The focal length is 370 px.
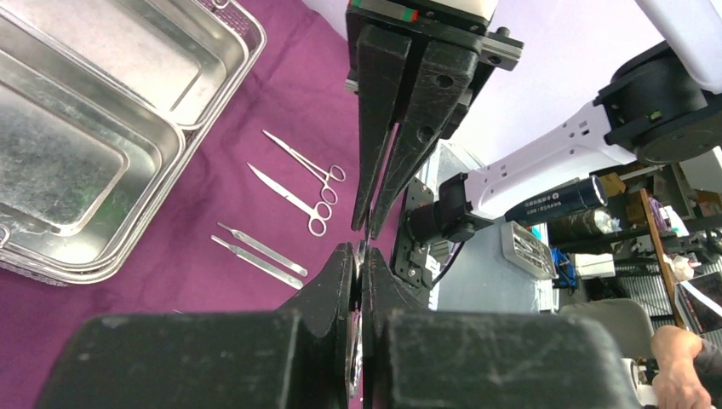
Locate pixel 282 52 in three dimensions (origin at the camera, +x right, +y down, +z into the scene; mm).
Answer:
(-117, -231, 548)

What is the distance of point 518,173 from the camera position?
45.2 centimetres

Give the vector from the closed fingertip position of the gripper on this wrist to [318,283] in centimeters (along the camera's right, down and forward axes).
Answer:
(-0.9, 0.3, -5.1)

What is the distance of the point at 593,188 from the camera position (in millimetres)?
757

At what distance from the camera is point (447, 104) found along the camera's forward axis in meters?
0.17

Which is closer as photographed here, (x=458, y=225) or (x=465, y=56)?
(x=465, y=56)

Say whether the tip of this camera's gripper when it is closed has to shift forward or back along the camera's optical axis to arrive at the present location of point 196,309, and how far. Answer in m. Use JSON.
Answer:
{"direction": "forward", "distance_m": 0.210}

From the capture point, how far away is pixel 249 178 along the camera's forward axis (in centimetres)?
44.6

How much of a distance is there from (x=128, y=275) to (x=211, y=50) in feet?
0.94

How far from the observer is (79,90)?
334 millimetres

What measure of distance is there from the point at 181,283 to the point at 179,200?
8.6cm

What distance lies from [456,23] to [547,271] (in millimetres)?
909

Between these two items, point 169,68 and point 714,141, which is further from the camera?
point 169,68

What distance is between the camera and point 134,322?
0.109 feet

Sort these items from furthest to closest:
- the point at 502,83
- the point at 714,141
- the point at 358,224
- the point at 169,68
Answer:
the point at 502,83
the point at 169,68
the point at 714,141
the point at 358,224

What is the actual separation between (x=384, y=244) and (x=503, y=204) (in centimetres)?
18.6

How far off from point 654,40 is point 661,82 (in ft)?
1.28

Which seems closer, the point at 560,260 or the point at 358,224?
the point at 358,224

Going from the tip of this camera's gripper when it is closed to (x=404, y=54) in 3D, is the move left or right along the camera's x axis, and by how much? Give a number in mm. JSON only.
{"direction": "right", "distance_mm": 21}

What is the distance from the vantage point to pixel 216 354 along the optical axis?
3.1 centimetres

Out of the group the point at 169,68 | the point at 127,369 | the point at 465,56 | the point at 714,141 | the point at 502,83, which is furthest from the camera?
the point at 502,83

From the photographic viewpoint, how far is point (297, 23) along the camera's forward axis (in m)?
0.59

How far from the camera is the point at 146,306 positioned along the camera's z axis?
1.087 feet

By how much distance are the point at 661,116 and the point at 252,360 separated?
0.41 m

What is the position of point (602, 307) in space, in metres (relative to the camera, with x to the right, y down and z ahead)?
(1.262, 0.523, 1.901)

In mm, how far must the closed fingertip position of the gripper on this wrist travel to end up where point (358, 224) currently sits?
76

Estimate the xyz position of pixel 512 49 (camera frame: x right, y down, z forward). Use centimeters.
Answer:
(6.7, -6.9, 16.2)
